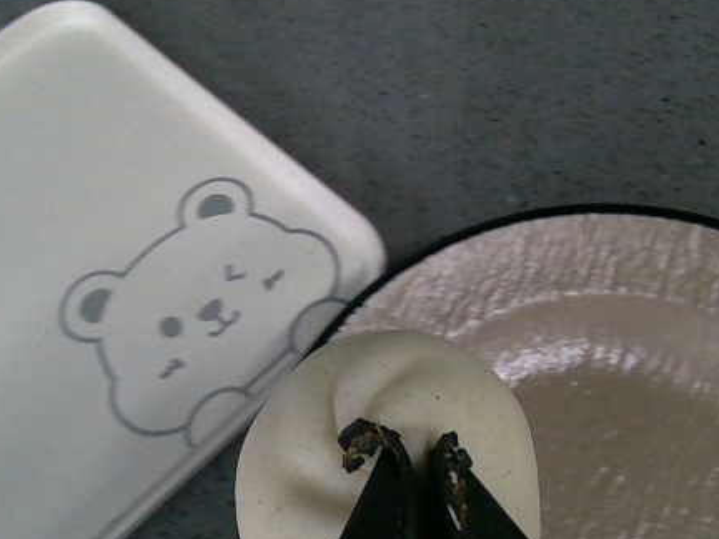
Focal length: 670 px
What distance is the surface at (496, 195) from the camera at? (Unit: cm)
Its depth is about 29.7 centimetres.
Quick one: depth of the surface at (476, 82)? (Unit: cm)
Estimated at 33.3 centimetres.
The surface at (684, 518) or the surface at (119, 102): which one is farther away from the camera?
The farther one is the surface at (119, 102).
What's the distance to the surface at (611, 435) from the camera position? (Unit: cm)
About 21.6 centimetres from the camera.
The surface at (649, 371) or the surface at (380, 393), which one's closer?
I'd say the surface at (380, 393).
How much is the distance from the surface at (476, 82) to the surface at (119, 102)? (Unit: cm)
~18.8 centimetres
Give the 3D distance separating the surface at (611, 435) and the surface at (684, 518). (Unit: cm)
roughly 3.3 centimetres
